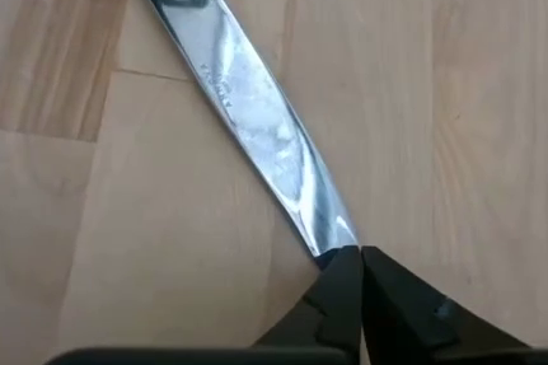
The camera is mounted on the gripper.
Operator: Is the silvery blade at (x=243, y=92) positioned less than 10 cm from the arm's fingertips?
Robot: yep
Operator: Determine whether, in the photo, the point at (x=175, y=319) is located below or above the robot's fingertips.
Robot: below
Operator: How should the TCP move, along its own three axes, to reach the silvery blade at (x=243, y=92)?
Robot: left 3.0 cm, up 4.2 cm, forward 1.6 cm
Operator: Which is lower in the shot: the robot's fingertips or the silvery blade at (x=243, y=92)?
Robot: the robot's fingertips
